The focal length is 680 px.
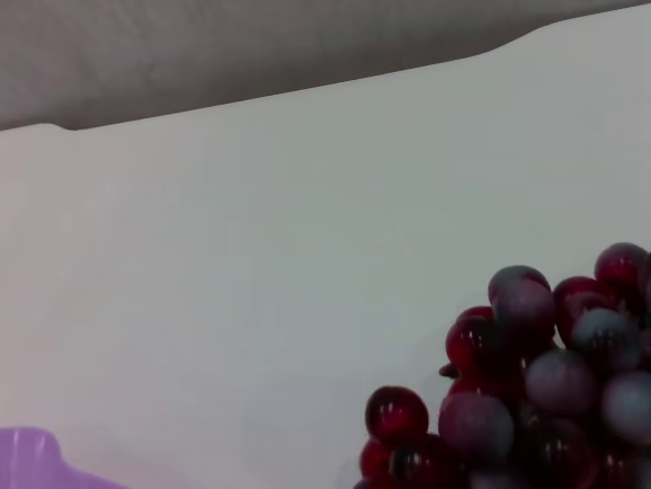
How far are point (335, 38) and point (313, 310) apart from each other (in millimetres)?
244

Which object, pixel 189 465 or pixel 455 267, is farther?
pixel 455 267

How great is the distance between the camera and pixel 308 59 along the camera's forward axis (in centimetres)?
48.8

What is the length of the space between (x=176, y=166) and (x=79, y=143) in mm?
120

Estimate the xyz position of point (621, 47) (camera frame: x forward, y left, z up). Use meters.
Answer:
(0.388, -0.166, 0.111)

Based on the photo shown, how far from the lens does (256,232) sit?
360mm

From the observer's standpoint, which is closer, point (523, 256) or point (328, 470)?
point (328, 470)

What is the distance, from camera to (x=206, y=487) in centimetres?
24.9

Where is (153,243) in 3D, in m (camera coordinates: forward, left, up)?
(0.382, 0.096, 0.000)

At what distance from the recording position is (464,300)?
28.0cm

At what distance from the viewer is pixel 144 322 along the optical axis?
0.33 m

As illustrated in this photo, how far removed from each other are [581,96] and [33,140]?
0.41 m

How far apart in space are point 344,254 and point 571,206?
0.341 feet

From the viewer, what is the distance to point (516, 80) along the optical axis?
1.299ft

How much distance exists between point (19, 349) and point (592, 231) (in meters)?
0.28

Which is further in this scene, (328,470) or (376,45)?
(376,45)

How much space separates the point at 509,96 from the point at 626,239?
135 mm

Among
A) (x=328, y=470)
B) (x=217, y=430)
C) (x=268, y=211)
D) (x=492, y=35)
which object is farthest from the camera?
(x=492, y=35)

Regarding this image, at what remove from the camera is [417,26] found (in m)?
0.46

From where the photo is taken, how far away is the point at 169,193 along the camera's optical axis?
0.42 m

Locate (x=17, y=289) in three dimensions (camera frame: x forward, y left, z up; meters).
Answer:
(0.389, 0.175, -0.025)

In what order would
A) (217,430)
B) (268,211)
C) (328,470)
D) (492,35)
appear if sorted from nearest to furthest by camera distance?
(328,470), (217,430), (268,211), (492,35)

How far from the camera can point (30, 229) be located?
1.435ft
